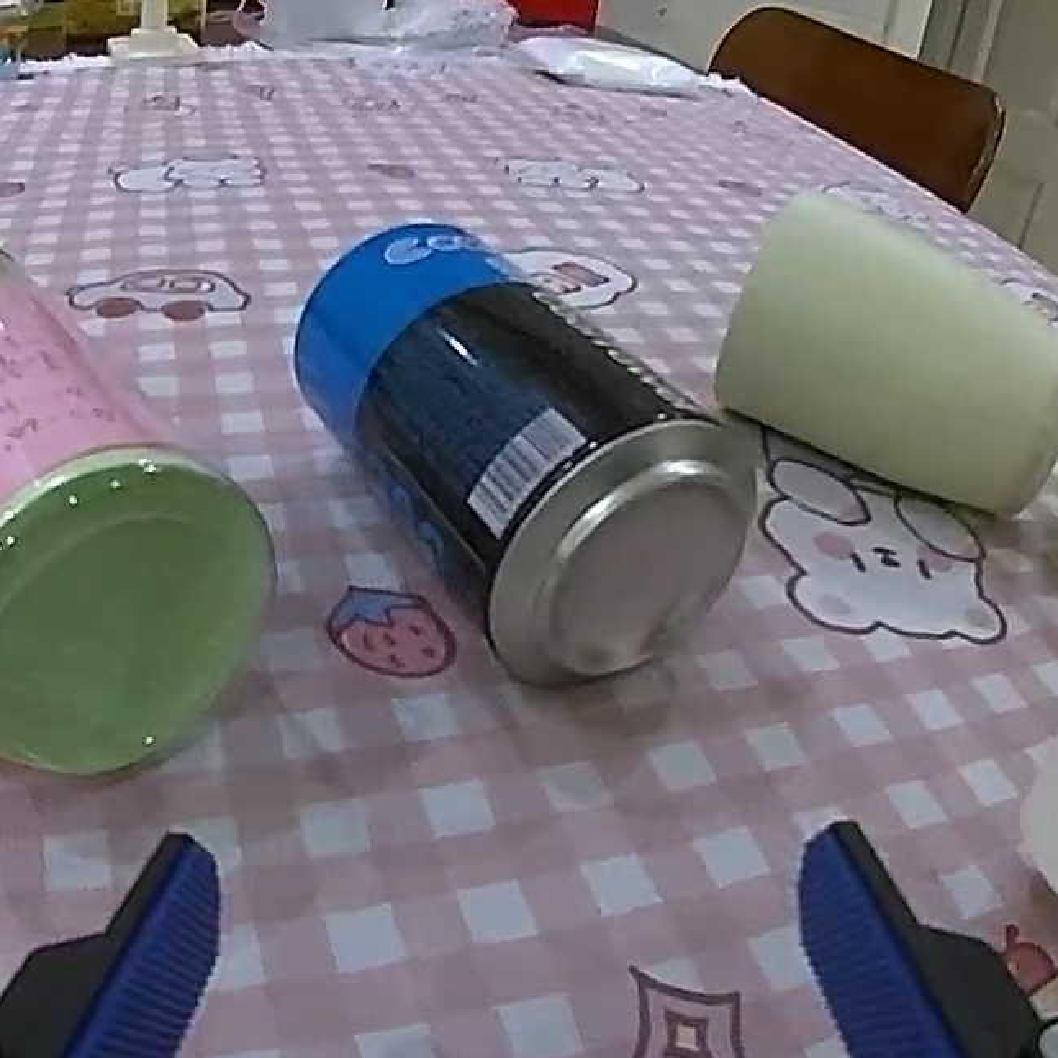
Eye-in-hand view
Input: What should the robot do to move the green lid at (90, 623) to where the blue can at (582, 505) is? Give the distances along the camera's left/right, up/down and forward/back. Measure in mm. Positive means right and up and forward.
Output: (83, 21, 22)
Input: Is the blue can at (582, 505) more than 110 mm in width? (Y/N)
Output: N
